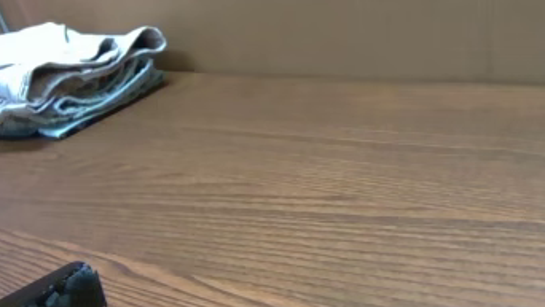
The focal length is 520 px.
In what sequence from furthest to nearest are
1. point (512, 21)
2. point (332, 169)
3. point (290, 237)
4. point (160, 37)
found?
point (160, 37), point (512, 21), point (332, 169), point (290, 237)

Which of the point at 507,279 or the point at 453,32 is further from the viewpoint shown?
the point at 453,32

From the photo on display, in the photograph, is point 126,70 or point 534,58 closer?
point 534,58

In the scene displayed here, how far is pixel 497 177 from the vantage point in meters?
0.433

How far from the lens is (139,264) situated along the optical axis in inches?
17.11

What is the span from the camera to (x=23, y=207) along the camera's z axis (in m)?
0.553

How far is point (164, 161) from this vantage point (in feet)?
1.914

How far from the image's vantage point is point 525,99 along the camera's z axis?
0.543 metres

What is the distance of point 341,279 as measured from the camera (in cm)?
37.2

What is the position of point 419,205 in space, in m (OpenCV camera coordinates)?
(0.123, 0.044, 0.424)

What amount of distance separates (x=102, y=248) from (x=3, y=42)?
485mm

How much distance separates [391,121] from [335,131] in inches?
2.46

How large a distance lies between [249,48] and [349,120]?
9.17 inches

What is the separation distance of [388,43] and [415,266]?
1.134ft

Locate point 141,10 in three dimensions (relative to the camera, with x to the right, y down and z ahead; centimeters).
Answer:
(-20.0, -22.2, 81.2)

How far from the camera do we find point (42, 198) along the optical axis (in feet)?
1.854

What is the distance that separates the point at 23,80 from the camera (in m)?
0.624

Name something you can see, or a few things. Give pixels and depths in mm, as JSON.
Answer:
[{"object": "folded pale garment", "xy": [39, 72], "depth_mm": 636}]
